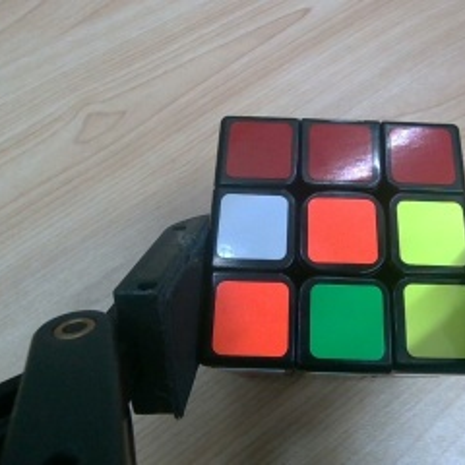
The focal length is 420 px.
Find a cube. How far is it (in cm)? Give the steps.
Pixel: (341, 233)
Edges: (342, 370), (350, 120)
Span in pixels = √((350 − 342)² + (370 − 120)²) = 250 px
Physical span ≈ 5.9 cm
Depth = focal length × physical span ÷ span in pixels = 420 × 5.9 ÷ 250 = 9.9 cm
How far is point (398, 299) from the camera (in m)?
0.089
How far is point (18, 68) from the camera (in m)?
0.167
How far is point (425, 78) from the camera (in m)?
0.176
